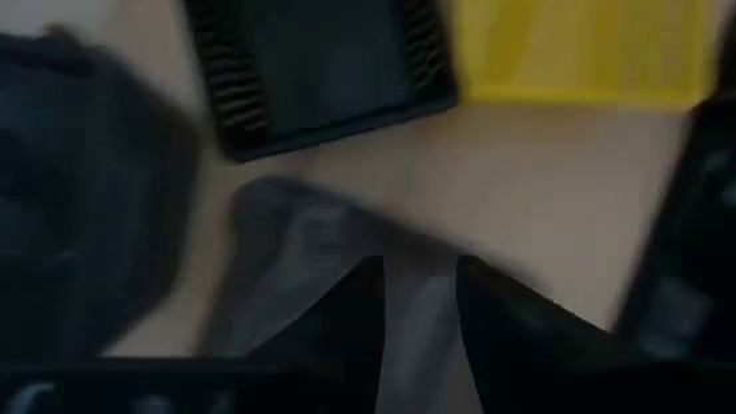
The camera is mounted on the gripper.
> Taking 0.1 m as the threshold, is the surface at (406, 184) beyond it from the camera? Answer yes or no.
Yes
> Looking at this photo, what's the depth of the smoky grey basket at pixel (306, 229)?
0.242 m
> Estimate depth: the black slatted basket at pixel (312, 37).
0.238 m
> does the camera sit more than 0.1 m from the surface at (345, 228)
Answer yes or no.
Yes
> Distance from the surface at (406, 184) to the smoky grey basket at pixel (306, 229)?
0.062 m
> Measure how far the surface at (240, 144) and the black slatted basket at pixel (312, 37) are from each other.
0.071 m
> Report the depth value at the surface at (349, 84).
0.240 m
